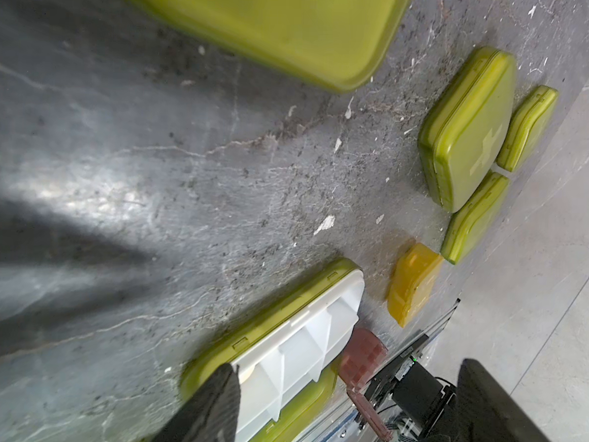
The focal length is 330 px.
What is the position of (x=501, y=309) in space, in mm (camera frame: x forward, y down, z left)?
(665, 179, -449)

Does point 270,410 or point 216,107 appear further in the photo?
point 270,410

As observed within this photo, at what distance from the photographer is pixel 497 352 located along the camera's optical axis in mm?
673

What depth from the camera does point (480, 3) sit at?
14.1cm

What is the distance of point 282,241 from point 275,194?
0.078ft

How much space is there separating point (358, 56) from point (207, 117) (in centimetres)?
4.0

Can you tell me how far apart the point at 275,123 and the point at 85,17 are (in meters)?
0.050

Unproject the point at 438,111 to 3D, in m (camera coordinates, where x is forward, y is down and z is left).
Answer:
(0.158, -0.053, -0.075)

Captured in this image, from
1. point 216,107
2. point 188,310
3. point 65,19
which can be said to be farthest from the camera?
point 188,310

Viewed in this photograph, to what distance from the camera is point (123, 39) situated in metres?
0.066

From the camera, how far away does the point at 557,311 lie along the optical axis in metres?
0.596

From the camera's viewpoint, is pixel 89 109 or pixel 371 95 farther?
pixel 371 95

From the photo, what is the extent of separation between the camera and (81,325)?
3.77 inches

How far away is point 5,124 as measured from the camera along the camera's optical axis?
6.4cm

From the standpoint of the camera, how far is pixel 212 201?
10.1cm

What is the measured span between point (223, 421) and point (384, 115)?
0.116 meters

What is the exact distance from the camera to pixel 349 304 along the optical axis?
0.173 meters

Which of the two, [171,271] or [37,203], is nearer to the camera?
[37,203]

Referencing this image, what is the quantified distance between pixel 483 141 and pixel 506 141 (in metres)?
0.158

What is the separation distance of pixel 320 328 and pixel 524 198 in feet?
2.216

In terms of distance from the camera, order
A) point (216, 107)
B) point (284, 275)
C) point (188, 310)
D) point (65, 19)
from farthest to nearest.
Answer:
1. point (284, 275)
2. point (188, 310)
3. point (216, 107)
4. point (65, 19)

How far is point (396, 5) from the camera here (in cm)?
7.7

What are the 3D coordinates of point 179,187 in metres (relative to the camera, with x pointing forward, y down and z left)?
(0.092, -0.009, 0.029)
